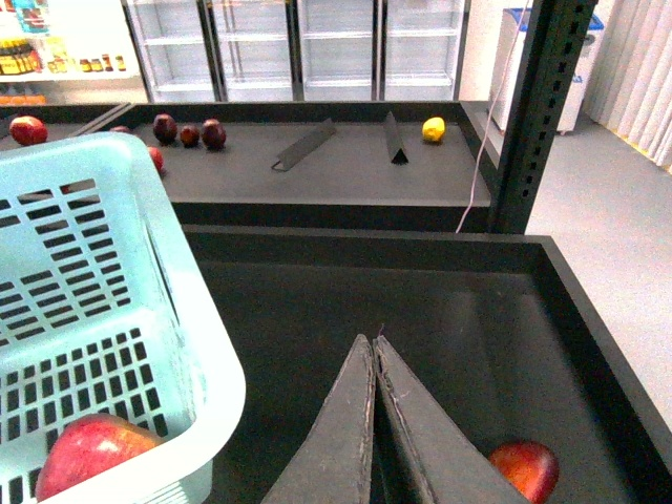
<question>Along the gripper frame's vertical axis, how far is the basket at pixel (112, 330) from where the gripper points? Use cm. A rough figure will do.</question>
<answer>Down: 21 cm</answer>
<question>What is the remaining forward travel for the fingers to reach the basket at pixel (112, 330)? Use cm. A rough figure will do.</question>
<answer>25 cm</answer>
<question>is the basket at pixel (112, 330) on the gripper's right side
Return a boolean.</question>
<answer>False</answer>
